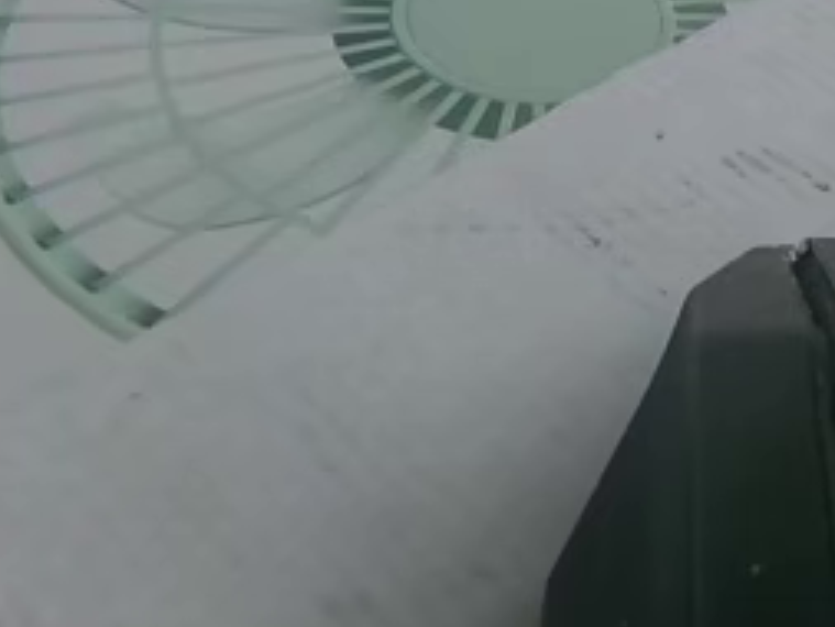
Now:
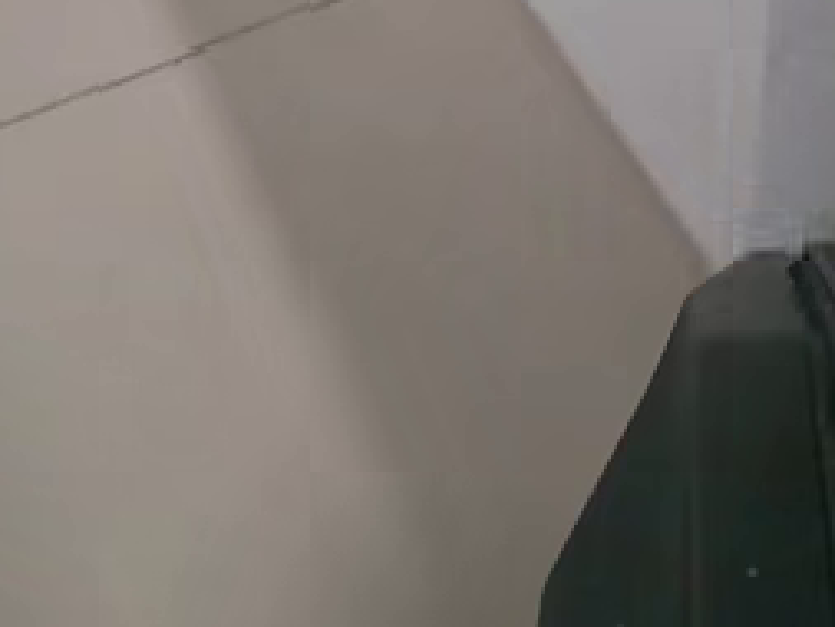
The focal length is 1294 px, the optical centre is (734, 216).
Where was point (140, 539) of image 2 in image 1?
out of view
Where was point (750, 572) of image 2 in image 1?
on the gripper
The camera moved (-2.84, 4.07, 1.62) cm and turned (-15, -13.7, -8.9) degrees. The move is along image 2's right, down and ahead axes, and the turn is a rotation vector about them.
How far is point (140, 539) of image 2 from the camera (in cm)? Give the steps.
Match in image 1: out of view, so can't triangulate
Estimated depth ≈ 13.5 cm
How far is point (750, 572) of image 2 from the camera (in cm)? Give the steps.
Match in image 1: it moves with the camera, so can't triangulate
Estimated depth ≈ 6.2 cm
